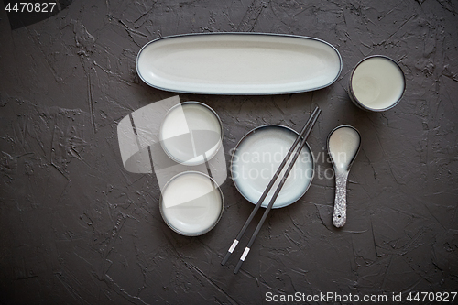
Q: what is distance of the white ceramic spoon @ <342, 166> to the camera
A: About 21.4 inches
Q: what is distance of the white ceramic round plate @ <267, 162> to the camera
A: About 21.5 inches
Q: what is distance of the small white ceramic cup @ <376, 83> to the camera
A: About 21.6 inches
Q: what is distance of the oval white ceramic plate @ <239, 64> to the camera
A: About 21.9 inches
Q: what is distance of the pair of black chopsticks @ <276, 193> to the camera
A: About 20.5 inches
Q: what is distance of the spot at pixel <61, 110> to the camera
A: About 22.0 inches
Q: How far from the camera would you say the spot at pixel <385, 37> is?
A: About 22.0 inches
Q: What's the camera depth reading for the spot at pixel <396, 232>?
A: About 21.6 inches
